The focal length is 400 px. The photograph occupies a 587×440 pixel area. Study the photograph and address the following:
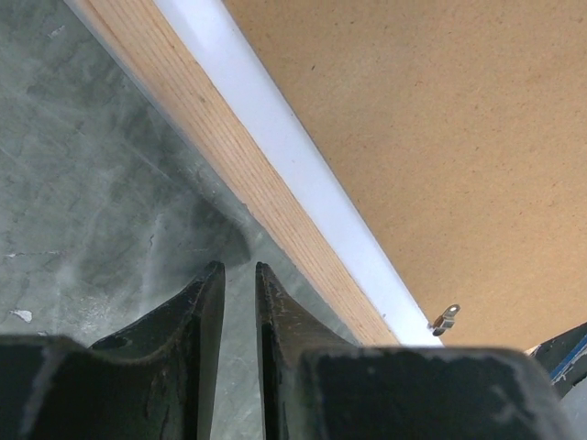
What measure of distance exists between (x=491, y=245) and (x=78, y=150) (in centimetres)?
19.4

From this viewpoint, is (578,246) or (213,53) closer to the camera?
(213,53)

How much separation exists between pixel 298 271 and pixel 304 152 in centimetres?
5.3

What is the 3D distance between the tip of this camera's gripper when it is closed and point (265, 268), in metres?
0.02

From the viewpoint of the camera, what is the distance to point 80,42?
0.331 ft

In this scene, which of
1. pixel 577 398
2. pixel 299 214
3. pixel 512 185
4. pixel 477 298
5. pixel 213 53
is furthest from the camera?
pixel 577 398

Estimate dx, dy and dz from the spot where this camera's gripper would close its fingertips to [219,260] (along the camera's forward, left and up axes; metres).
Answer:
(0.003, 0.008, 0.003)

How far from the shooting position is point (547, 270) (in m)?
0.23

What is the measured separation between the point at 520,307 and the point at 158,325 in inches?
8.97

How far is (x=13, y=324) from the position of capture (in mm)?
120

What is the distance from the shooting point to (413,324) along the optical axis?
0.736ft

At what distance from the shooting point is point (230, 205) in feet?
0.47

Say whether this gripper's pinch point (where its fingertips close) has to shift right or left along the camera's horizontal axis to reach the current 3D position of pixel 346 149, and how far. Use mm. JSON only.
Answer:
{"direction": "right", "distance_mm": 41}

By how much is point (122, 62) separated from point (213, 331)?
0.08m

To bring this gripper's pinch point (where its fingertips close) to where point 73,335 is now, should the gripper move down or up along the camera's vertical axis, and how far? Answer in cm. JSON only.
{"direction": "down", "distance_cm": 2.3}

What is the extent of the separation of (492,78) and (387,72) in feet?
0.15

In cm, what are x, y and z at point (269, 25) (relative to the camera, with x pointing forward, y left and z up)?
(12.5, 0.8, 6.2)

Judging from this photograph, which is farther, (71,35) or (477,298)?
(477,298)

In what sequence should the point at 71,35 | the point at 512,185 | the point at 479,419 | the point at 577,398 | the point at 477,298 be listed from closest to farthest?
the point at 479,419 → the point at 71,35 → the point at 512,185 → the point at 477,298 → the point at 577,398

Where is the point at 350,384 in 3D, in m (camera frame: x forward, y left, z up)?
(0.032, -0.005, -0.013)

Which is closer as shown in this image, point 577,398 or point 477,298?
point 477,298

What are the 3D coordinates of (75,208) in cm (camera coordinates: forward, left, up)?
(11.7, 6.8, 0.4)

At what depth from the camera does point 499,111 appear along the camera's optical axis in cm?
17.2

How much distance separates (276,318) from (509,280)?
0.18m

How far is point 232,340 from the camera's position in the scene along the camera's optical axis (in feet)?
0.56

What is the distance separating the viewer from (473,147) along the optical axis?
17.7cm

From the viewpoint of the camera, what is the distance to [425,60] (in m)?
0.15
